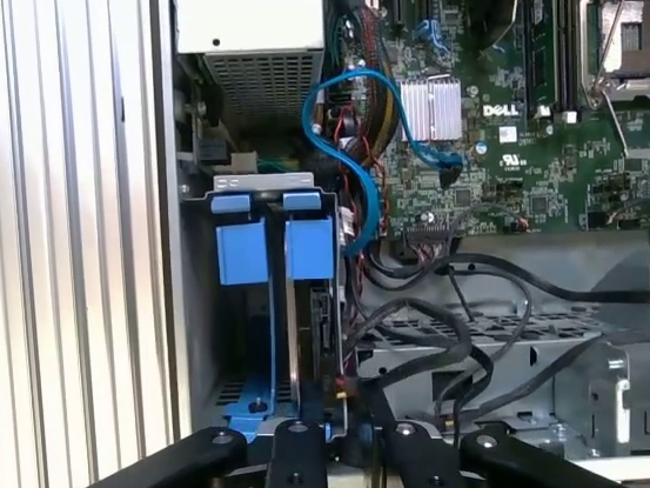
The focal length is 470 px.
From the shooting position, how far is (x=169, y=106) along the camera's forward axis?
18.9 cm

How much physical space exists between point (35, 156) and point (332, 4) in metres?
0.245

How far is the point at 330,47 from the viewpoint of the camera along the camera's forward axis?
307 millimetres

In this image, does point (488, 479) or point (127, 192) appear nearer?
point (488, 479)

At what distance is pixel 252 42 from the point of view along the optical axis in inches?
7.69

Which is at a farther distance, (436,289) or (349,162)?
(436,289)

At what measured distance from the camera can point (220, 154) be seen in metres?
0.220

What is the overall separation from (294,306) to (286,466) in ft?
0.401

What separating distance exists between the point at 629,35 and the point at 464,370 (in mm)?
286

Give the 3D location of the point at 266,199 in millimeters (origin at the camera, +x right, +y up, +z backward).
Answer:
(-27, 20, -211)

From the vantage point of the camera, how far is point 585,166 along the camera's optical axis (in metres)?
0.363

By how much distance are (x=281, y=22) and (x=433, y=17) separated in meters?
0.195

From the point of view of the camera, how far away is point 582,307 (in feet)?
1.152

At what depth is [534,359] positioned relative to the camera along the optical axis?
27.4cm

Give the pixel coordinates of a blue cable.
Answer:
[329,148]

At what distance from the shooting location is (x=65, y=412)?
1.130ft

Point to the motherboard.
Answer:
(493,145)

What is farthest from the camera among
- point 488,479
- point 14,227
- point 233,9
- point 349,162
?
point 14,227

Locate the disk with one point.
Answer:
(316, 334)

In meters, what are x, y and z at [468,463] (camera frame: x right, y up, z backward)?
(0.030, -0.047, -0.098)
